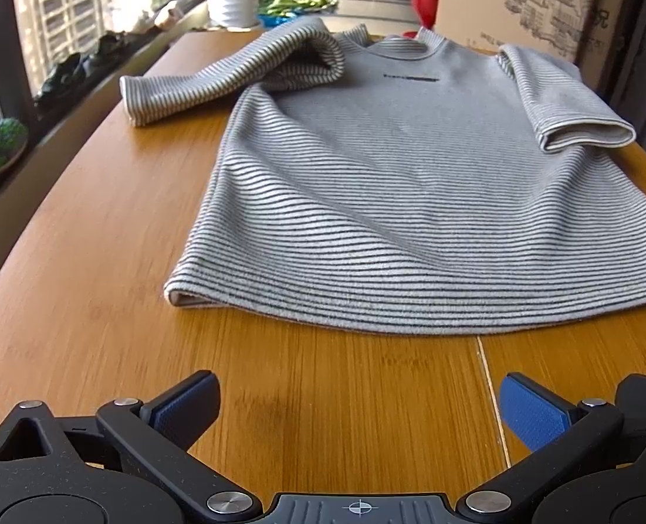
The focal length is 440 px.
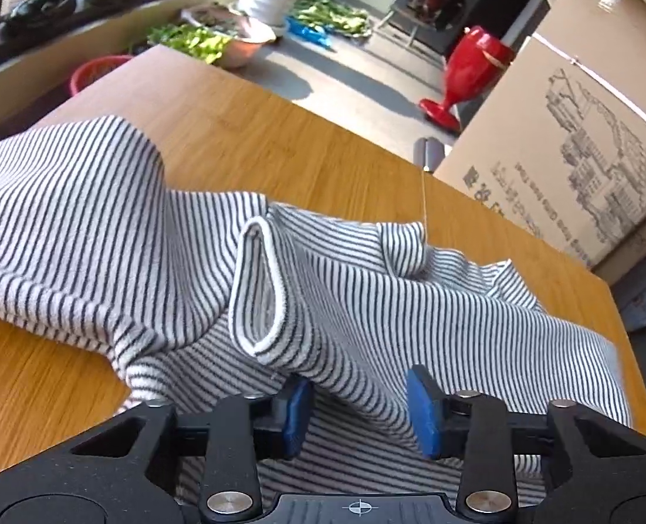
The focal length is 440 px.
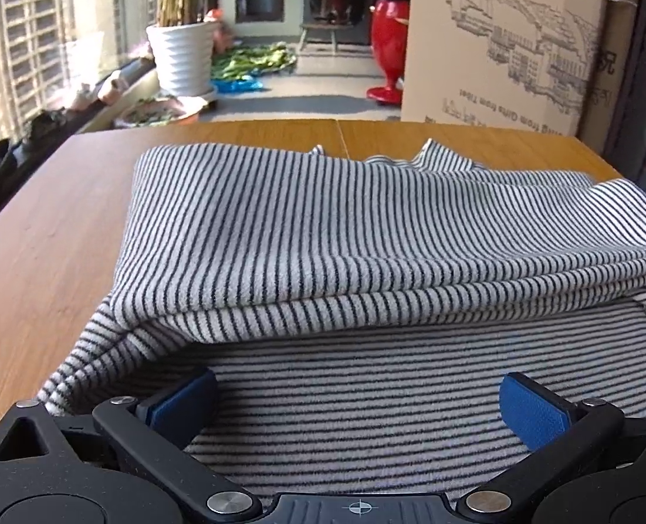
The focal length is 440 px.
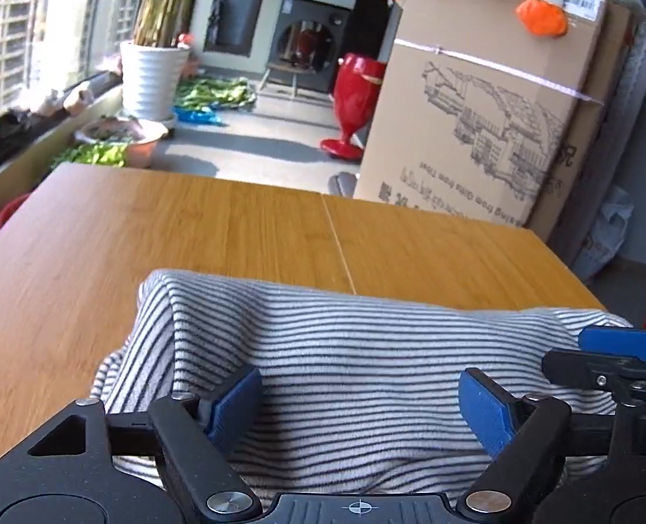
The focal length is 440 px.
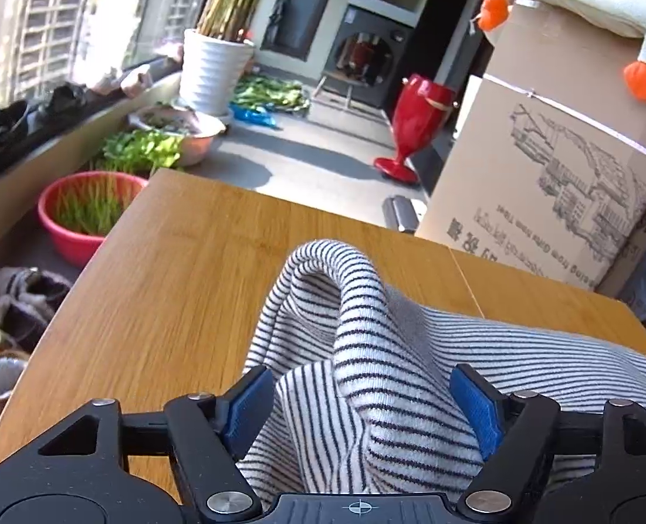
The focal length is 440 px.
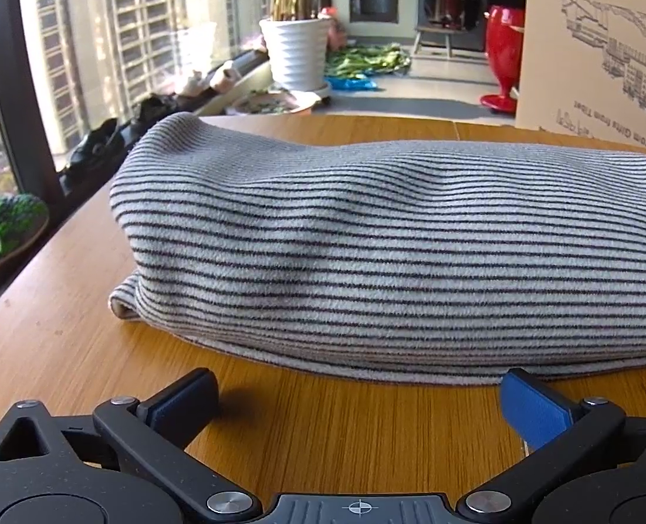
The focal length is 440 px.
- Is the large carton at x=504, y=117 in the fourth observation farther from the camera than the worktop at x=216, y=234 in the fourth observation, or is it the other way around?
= large carton
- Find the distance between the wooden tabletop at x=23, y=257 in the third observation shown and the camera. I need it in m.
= 0.22
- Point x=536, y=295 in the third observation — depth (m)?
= 0.17
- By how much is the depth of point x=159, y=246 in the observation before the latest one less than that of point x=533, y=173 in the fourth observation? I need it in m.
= 0.43
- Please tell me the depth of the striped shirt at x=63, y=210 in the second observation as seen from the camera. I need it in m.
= 0.15
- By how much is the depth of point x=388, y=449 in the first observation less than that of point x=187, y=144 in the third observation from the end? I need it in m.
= 1.76
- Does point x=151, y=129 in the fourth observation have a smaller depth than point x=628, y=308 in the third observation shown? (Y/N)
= N
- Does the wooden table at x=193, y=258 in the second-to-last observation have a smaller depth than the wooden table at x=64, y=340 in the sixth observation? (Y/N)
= N
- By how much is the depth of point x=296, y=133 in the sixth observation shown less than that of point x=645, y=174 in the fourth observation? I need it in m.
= 1.21
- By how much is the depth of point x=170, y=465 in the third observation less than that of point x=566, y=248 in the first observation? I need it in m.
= 0.16
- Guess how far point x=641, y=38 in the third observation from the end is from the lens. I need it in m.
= 0.94
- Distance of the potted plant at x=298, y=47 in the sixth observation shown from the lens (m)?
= 1.77
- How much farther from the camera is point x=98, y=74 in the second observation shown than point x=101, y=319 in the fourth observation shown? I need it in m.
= 0.73
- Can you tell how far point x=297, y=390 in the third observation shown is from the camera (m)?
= 0.15
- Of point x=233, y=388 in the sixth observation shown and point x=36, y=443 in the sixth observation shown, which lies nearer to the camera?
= point x=36, y=443 in the sixth observation shown
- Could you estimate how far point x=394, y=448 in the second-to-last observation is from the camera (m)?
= 0.11
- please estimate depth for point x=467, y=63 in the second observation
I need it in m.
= 1.81
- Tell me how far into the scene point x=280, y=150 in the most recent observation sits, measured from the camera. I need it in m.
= 0.17
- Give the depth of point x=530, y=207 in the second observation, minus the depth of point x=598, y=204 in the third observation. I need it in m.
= 0.57
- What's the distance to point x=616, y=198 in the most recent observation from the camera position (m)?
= 0.14
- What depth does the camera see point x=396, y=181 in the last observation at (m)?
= 0.15
